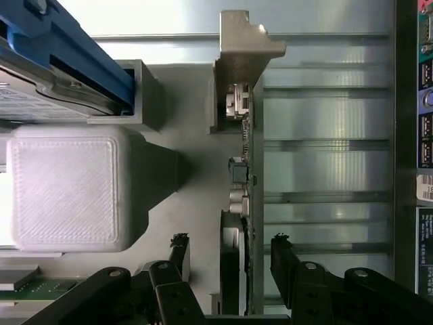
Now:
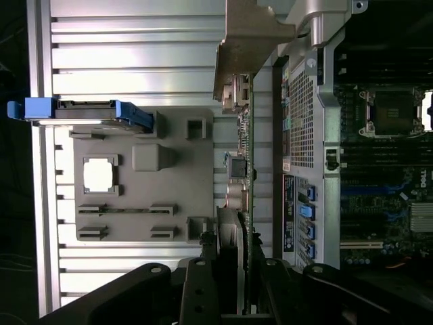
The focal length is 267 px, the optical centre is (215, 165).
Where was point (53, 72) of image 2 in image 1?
out of view
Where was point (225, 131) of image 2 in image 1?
[287, 116]
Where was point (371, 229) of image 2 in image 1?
out of view
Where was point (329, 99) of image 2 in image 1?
out of view
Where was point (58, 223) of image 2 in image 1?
out of view
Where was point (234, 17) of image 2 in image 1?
moved
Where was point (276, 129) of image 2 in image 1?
[405, 112]
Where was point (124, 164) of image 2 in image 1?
hidden
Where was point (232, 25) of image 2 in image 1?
moved
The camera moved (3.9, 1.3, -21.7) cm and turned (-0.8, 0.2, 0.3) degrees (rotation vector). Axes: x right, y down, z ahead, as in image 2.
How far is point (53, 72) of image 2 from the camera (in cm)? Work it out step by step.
In image 1: out of view, so can't triangulate
Depth ~ 42.1 cm
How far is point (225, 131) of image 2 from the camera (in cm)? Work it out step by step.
In image 1: (287, 116)
Lens distortion: small
Without the rotation = (287, 116) rotated by (0.8, -0.2, -0.3) degrees = (286, 112)
Shift in x = 286 - 225 = 61 px
Pixels from centre = 286 - 215 = 71 px
Depth = (focal length * move right - pixels from centre * move ahead) / shift = (267 * 3.9 - 71 * (-21.7)) / 61 = (1041.3 - (-1540.7)) / 61 = 2582 / 61 = 42.3 cm
